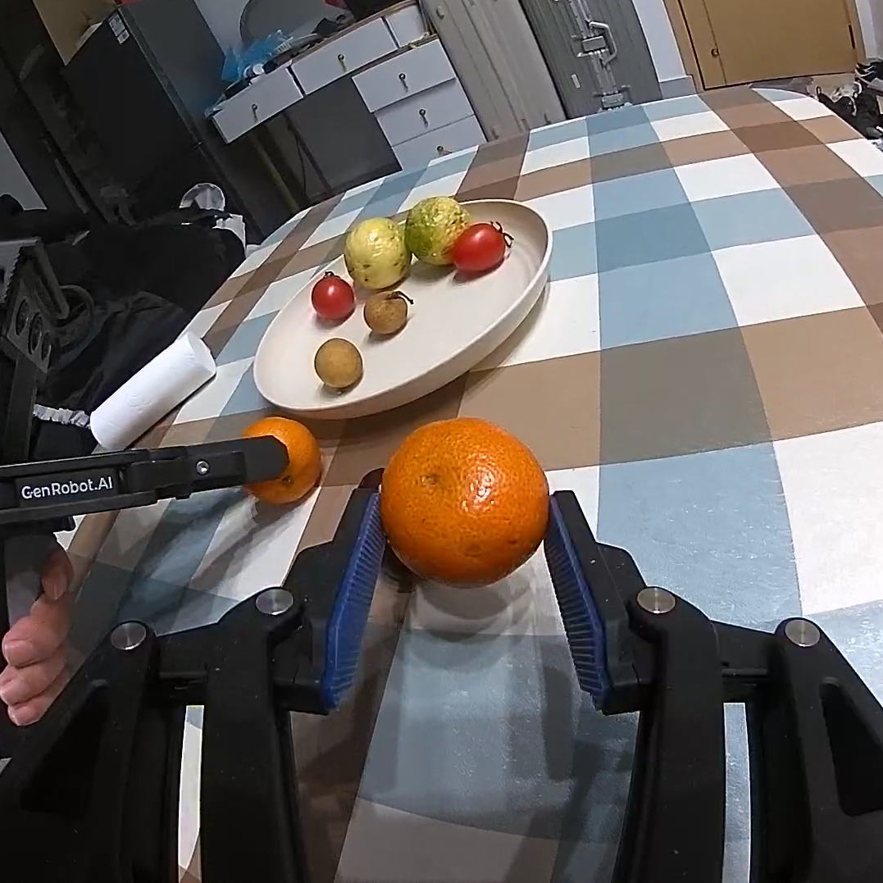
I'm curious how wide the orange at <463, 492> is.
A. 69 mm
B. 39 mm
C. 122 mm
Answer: B.
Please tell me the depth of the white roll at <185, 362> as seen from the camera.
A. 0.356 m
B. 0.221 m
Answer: A.
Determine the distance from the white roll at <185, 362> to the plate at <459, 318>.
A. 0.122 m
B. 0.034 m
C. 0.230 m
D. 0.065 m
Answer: C.
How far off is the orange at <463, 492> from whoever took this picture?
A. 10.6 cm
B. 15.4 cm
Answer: A.
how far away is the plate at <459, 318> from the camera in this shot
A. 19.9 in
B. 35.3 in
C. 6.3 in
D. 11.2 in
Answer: D.
